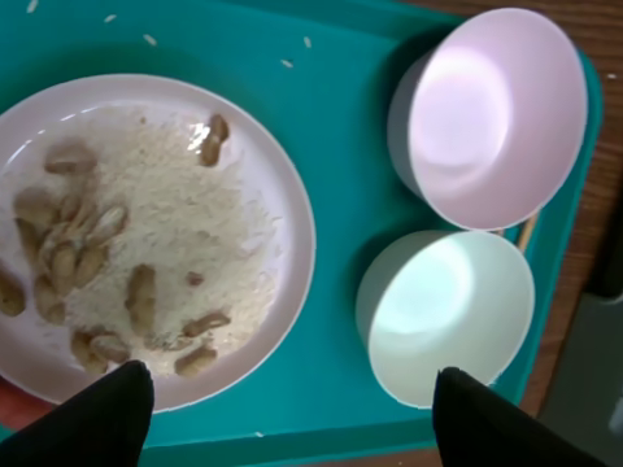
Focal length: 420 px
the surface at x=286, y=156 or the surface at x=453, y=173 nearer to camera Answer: the surface at x=286, y=156
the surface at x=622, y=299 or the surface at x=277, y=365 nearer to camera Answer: the surface at x=277, y=365
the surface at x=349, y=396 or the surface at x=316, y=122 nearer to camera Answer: the surface at x=316, y=122
